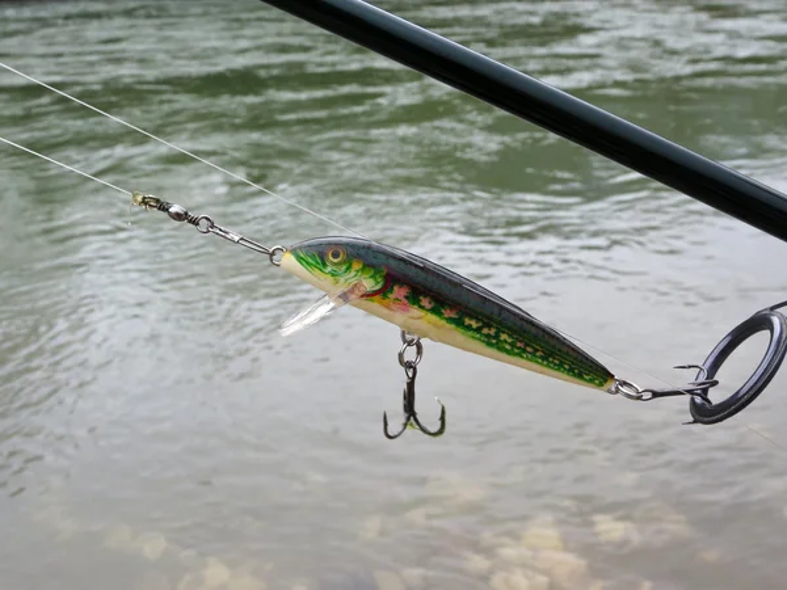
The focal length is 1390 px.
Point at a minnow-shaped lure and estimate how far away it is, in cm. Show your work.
Position in the image: (430, 314)
Edge pixels: (131, 198), (714, 418)
Apparent size = √((714 − 131)² + (418 − 198)²) = 623 px
Physical size ≈ 11.8 cm
Depth = focal length × physical size ÷ apparent size = 1390 × 11.8 ÷ 623 = 26.3 cm
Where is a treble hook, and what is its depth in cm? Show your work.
Position in the image: (412, 393)
Edge pixels: (403, 331), (416, 429)
Apparent size = √((416 − 403)² + (429 − 331)²) = 99 px
Physical size ≈ 2.1 cm
Depth = focal length × physical size ÷ apparent size = 1390 × 2.1 ÷ 99 = 29.5 cm
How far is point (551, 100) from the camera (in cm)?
22.3
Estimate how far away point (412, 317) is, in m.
0.264
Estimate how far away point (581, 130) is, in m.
0.224
